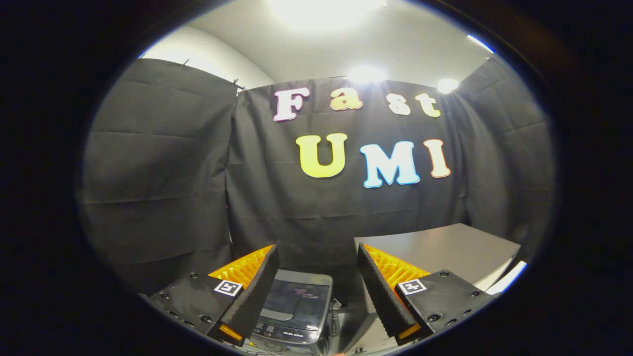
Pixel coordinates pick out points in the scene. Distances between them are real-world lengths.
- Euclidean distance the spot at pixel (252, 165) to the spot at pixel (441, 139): 129 cm.
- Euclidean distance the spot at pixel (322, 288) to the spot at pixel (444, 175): 102 cm.
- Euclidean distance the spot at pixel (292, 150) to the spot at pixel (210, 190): 59 cm.
